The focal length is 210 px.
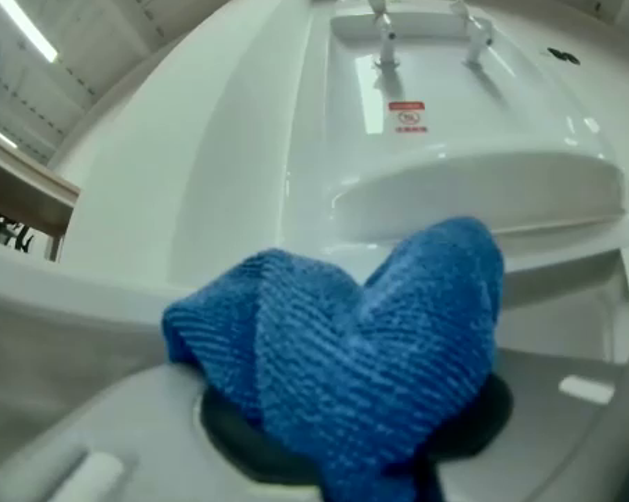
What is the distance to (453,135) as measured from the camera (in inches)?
5.30

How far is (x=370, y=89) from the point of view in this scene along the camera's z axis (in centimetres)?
16.9

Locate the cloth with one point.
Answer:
(363,347)

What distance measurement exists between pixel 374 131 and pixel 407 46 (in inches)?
6.67

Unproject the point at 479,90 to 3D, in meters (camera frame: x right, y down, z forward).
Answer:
(0.167, -0.164, 0.138)

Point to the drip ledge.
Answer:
(475, 192)

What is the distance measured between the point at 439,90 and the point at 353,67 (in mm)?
105

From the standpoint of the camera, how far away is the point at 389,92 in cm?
16.0

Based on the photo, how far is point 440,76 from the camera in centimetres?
15.4

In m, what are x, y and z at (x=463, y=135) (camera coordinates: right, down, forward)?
(0.122, -0.095, 0.132)

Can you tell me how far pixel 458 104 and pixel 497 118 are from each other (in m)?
0.04

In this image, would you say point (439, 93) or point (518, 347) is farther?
point (439, 93)

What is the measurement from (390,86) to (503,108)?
0.387 feet

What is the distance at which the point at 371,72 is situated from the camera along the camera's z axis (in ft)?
0.58

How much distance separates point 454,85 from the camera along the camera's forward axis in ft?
0.48

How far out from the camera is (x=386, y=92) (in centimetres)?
16.1

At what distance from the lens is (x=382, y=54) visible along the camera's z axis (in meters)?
0.17
